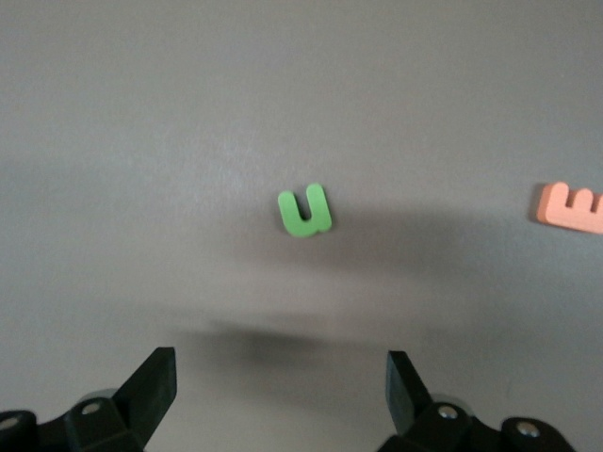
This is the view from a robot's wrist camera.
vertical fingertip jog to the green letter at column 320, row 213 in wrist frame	6.9 cm up
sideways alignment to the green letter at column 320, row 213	1.8 cm to the right
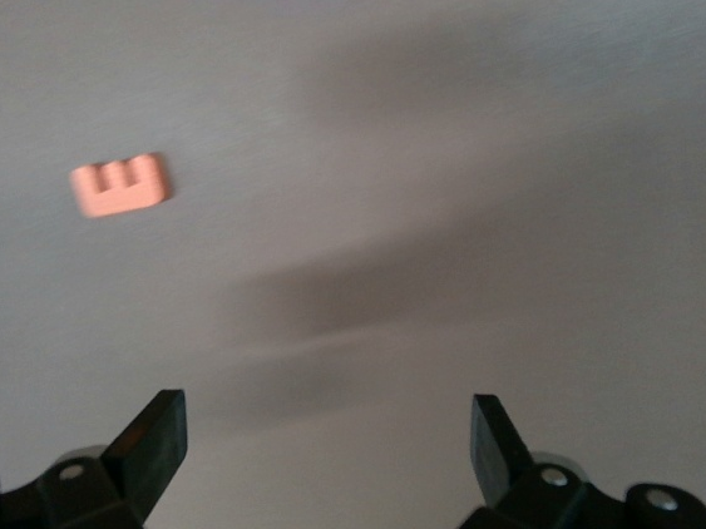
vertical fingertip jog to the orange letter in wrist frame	7.9 cm up
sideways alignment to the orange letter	8.3 cm to the left
